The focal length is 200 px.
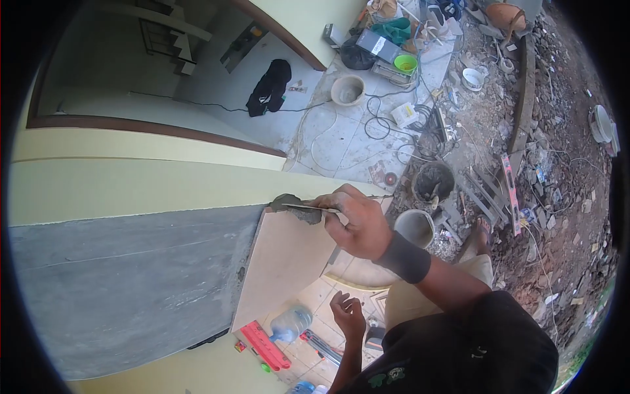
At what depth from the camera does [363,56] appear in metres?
1.18

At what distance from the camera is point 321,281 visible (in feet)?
5.28

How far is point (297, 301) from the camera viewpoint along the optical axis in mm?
1740

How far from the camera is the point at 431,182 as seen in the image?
45.07 inches

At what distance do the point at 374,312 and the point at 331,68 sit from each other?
2093 millimetres

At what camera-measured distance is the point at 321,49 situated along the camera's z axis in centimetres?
136.0

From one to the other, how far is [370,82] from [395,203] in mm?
933

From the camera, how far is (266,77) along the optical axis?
1793mm

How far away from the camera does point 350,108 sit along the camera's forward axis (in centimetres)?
143.3

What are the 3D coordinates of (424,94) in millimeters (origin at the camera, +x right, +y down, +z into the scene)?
(778, -785, 1160)

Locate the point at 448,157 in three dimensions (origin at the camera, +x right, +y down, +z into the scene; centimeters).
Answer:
(89.9, -30.6, 115.4)

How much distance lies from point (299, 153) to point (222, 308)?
1487 millimetres

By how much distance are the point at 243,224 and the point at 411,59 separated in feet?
5.46

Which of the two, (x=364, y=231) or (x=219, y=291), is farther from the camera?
(x=219, y=291)

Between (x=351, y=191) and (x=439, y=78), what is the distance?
1475 millimetres

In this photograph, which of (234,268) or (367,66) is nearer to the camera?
(234,268)

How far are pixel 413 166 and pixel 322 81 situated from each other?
3.446 ft

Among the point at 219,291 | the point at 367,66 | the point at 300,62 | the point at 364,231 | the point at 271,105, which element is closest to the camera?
the point at 364,231

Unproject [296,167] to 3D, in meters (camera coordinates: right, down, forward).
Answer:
(-0.174, -0.290, 1.679)

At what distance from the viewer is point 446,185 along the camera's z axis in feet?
3.48

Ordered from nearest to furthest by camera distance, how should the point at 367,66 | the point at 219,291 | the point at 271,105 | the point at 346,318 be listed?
1. the point at 219,291
2. the point at 346,318
3. the point at 367,66
4. the point at 271,105

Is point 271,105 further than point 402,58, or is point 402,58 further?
point 271,105

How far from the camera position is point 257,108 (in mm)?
1816
